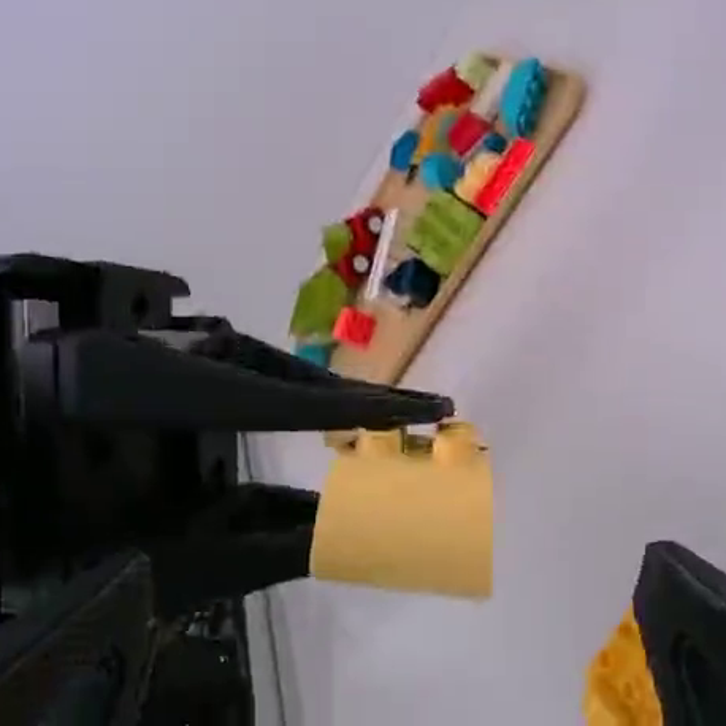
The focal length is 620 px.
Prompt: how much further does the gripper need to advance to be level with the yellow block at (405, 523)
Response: 0.017 meters.

